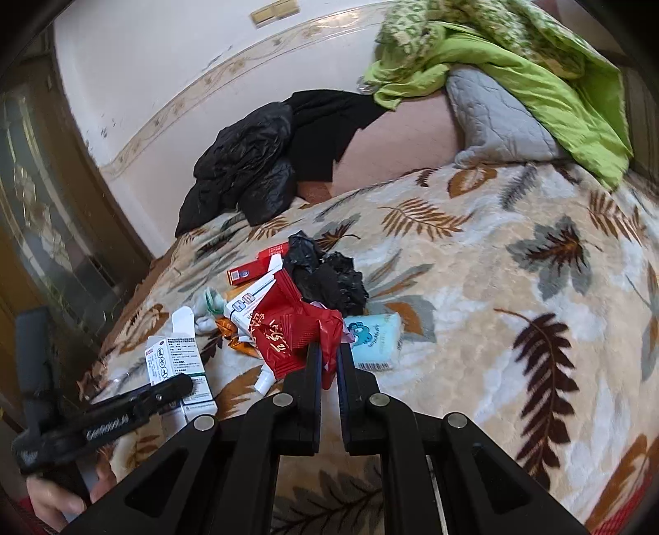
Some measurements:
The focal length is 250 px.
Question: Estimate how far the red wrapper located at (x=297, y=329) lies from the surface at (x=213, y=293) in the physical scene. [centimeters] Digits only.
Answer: 20.8

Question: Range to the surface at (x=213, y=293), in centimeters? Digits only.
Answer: 30.3

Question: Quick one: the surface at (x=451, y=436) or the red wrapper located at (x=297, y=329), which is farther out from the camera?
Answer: red wrapper located at (x=297, y=329)

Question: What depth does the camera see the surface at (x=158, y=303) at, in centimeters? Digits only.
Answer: 48.0

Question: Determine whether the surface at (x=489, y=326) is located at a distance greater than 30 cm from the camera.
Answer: No

